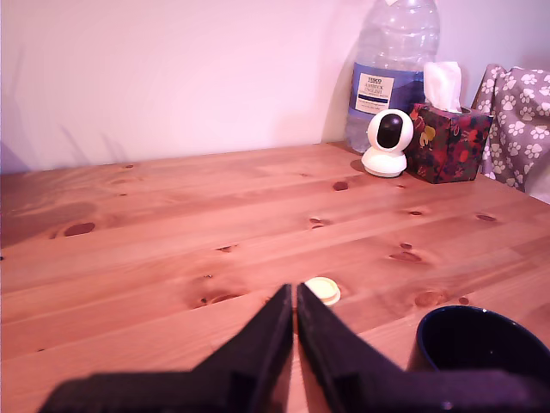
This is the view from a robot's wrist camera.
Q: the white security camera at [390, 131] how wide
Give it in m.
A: 0.065
